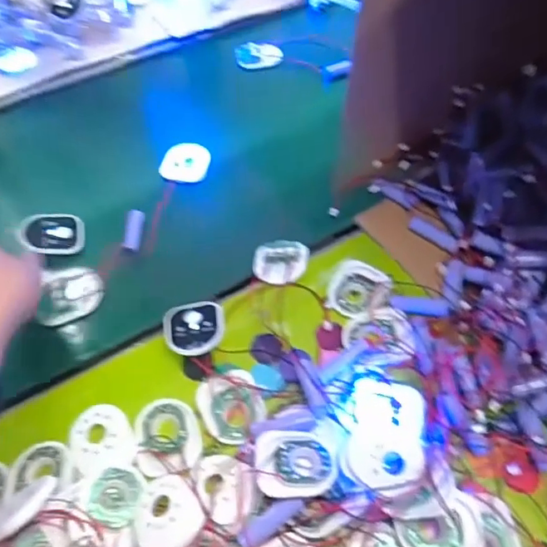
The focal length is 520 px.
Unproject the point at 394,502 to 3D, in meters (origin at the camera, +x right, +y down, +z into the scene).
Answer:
(0.081, 0.154, 0.347)

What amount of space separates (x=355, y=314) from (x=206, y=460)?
0.576ft

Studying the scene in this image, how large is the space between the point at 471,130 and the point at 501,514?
0.34m

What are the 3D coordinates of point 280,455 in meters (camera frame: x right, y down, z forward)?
(0.005, 0.131, 0.369)

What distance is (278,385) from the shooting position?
0.43m

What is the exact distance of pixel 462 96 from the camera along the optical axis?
18.73 inches

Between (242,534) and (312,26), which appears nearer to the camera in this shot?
(242,534)

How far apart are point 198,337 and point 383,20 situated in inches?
11.24

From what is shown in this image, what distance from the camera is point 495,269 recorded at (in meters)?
0.44

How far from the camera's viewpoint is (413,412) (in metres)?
0.38

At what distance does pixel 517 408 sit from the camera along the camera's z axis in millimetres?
385

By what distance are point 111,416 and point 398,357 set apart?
9.24 inches

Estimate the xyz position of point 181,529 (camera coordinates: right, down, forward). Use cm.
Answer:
(-6.0, 16.8, 33.9)

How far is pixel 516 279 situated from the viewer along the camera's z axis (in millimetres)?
431

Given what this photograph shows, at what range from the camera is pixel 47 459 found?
1.301 ft

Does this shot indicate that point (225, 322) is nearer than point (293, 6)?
Yes

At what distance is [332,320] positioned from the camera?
0.46m

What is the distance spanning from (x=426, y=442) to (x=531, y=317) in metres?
0.14

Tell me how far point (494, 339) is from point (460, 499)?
0.13m

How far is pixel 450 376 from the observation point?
1.375ft

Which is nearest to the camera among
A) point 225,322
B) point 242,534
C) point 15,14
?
point 242,534

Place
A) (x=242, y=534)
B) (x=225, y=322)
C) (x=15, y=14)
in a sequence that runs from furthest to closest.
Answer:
1. (x=15, y=14)
2. (x=225, y=322)
3. (x=242, y=534)

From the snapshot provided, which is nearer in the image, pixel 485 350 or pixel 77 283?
pixel 485 350
